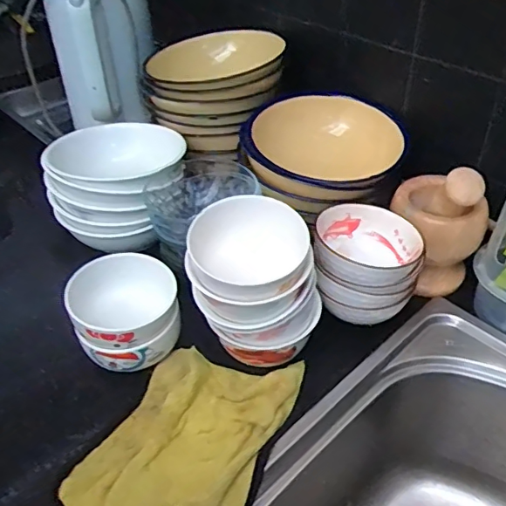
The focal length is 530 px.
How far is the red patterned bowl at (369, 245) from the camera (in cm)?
54.8
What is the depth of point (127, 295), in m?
0.51
